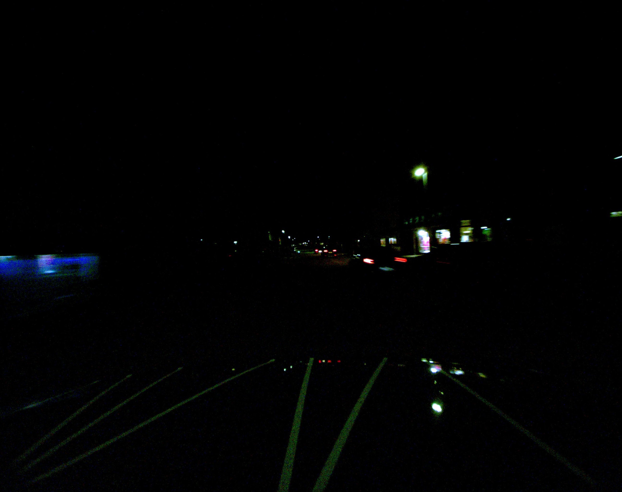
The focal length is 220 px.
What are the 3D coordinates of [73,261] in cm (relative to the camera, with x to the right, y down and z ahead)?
(-619, 35, 566)

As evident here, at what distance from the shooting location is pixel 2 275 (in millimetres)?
4622

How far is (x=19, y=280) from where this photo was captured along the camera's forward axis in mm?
4893

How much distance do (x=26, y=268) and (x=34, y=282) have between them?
351 mm

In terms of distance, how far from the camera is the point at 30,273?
5.03 meters

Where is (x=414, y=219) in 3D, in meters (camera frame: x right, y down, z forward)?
(11.29, -3.16, 24.13)

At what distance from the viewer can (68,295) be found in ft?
18.4

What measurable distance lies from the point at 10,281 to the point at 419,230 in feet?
85.1

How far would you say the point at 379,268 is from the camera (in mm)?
7905

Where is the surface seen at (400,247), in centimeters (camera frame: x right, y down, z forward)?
(1284, -9, 3189)

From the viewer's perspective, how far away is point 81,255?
5689 mm

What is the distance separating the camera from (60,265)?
568 cm

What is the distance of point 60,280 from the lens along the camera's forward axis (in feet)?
18.8

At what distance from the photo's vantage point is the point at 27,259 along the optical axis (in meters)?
4.57
